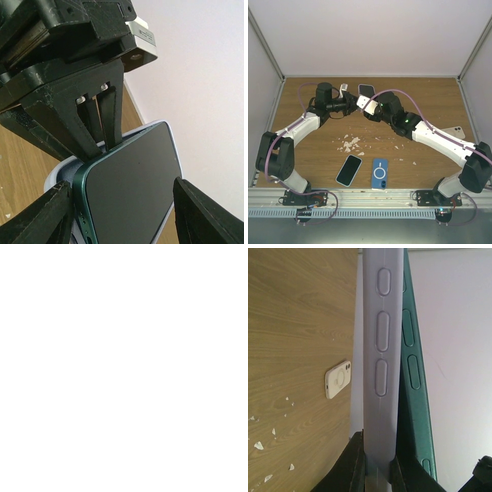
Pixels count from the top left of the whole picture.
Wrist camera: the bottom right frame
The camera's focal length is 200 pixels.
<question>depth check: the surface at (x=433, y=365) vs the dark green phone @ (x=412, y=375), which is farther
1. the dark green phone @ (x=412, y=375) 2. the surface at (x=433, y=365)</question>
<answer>2</answer>
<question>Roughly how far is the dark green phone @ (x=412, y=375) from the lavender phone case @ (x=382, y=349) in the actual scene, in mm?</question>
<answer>21 millimeters</answer>
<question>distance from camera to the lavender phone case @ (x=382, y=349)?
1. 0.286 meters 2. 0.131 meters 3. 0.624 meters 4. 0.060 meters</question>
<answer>4</answer>
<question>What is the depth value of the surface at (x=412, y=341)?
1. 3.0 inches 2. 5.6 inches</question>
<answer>1</answer>
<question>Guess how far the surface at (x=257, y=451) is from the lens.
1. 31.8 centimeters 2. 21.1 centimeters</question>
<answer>1</answer>
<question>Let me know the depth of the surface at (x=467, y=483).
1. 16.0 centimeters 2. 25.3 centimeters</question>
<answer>1</answer>
